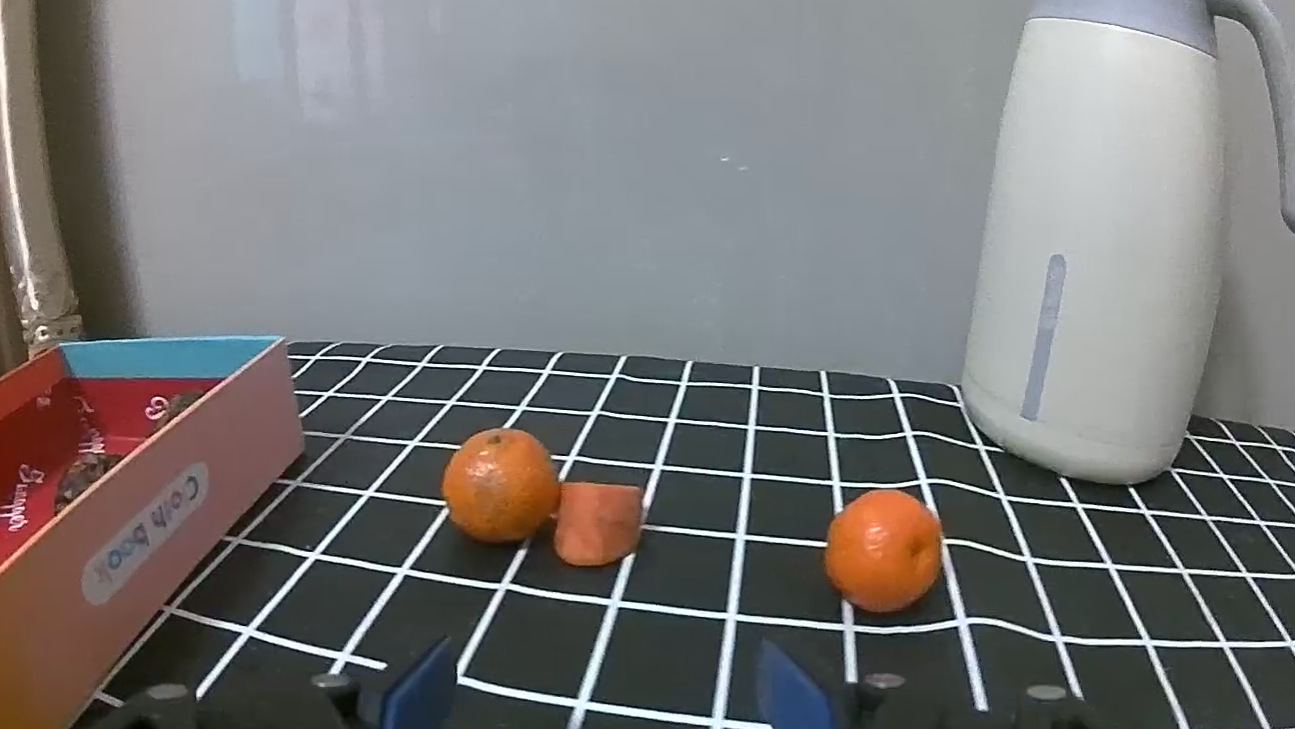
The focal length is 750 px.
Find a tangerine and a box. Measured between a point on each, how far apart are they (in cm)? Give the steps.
Tangerine: pixel (501, 485), depth ≈ 25.4 cm
Box: pixel (45, 598), depth ≈ 16.9 cm
Gap in the image plane ≈ 13.1 cm
Depth gap = 25.4 - 16.9 = 8.5 cm
Distance = √(gap in the image plane² + depth gap²) = √(13.1² + 8.5²) = 15.6 cm
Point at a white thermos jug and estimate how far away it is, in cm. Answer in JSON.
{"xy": [1105, 215], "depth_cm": 24.7}
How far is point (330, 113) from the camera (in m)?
0.440
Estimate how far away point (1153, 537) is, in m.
0.259
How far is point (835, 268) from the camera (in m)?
0.414
